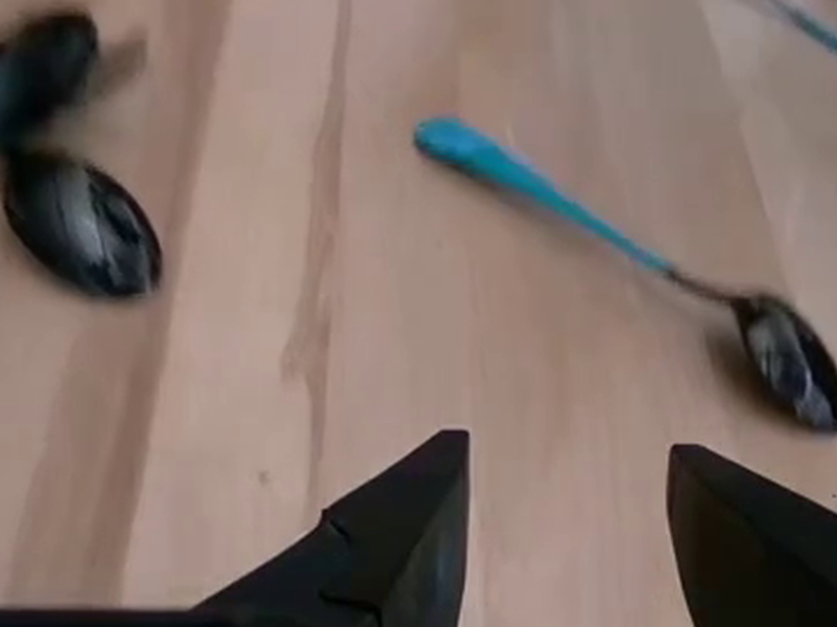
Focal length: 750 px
<question>Please estimate the real-world length of the dark spoon at (79, 225), taking its longest visible dimension.</question>
<answer>6.1 centimeters.</answer>
<question>Farther one, the dark spoon at (79, 225) or the light-blue handle at (449, 139)?</question>
<answer>The light-blue handle.</answer>
<question>How much is the width of the dark spoon at (79, 225)?</question>
<answer>3.2 centimeters.</answer>
<question>Q: distance between the dark spoon at (79, 225) and the light-blue handle at (449, 139)?</question>
<answer>13.0 centimeters.</answer>
